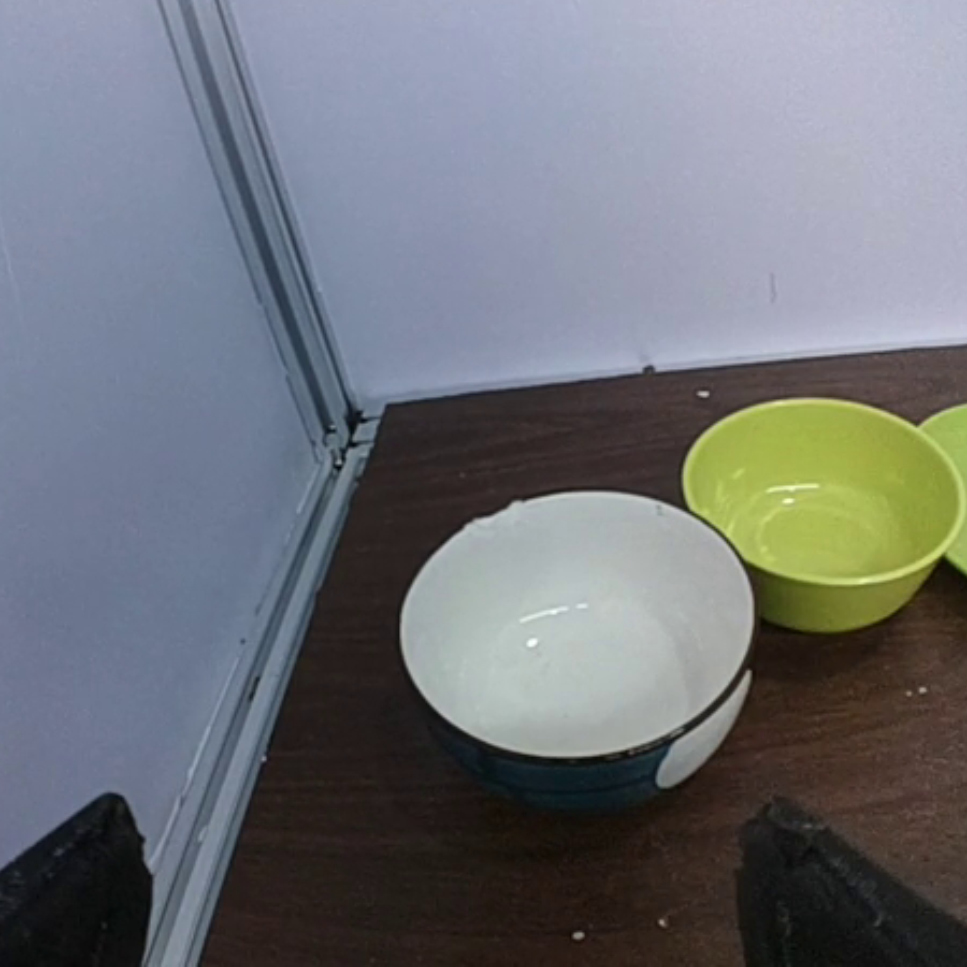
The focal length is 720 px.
If this photo were printed mirror-reversed across a two-page spread, which page would the green bowl @ 839,503 be on, left or right?

left

After the wrist spins the camera 180 degrees about its viewing axis, where does the green bowl @ 839,503 appear, left or right?

left

